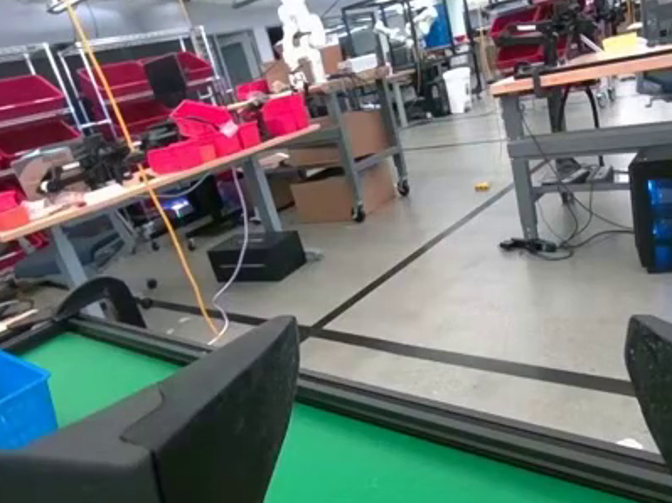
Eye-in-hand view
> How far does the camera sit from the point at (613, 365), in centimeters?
Close to 158.4 centimeters.
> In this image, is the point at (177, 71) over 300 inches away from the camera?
No.
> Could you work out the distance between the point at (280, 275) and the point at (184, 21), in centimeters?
My estimate is 284.4 centimeters.
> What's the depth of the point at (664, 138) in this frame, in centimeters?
It's about 202.5 centimeters away.
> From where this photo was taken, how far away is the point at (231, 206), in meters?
4.033 meters, roughly.
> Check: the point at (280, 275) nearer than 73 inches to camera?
No.
